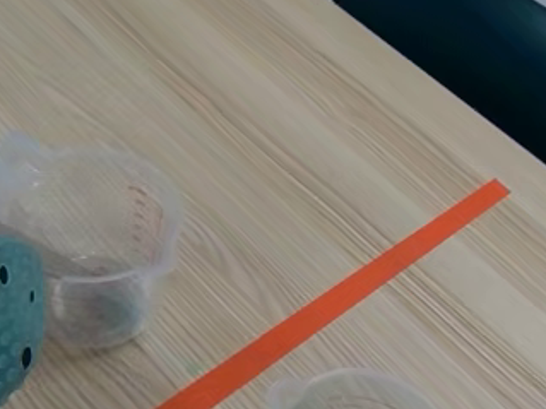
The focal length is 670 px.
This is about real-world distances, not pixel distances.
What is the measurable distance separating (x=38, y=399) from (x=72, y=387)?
18mm

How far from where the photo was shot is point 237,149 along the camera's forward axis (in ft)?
1.776

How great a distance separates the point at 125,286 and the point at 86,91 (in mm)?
253

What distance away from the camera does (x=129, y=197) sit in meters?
0.414

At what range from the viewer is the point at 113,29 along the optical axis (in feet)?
2.030

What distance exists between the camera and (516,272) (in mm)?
498

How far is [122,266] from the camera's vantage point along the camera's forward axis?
1.470 ft

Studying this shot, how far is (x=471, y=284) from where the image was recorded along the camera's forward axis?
483 millimetres

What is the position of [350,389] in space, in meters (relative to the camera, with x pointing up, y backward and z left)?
(-0.091, -0.326, -0.038)

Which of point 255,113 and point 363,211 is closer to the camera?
point 363,211

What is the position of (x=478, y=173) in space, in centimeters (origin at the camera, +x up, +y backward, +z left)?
(2.7, -56.9, -17.8)

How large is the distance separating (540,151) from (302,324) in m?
0.330

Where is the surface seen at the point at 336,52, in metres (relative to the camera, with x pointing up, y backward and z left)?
(0.147, -0.657, -0.062)

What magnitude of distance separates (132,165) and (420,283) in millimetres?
215

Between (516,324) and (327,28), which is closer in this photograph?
(516,324)

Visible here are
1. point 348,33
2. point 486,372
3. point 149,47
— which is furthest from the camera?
point 348,33

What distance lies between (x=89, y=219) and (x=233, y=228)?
0.319ft

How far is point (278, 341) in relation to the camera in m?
0.427

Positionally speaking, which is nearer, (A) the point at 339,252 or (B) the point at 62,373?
(B) the point at 62,373

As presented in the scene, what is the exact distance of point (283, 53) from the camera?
640 mm

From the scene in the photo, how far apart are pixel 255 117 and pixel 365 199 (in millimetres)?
118

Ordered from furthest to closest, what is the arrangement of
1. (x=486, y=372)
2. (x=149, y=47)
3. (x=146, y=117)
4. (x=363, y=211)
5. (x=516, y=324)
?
(x=149, y=47) → (x=146, y=117) → (x=363, y=211) → (x=516, y=324) → (x=486, y=372)

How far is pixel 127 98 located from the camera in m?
0.562
